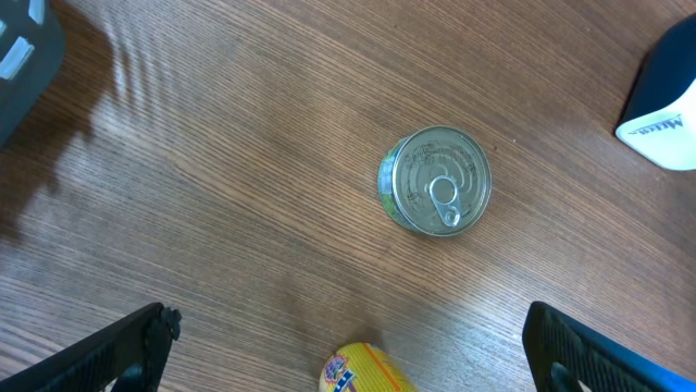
In the direction the gripper is pointing, how far off is the can @ x=433, y=178?
[1] 9.4 centimeters [2] 24.9 centimeters [3] 40.5 centimeters [4] 15.3 centimeters
4
sideways move needed to align with the can @ x=433, y=178?
[1] 5.9 centimeters right [2] 5.9 centimeters left
1
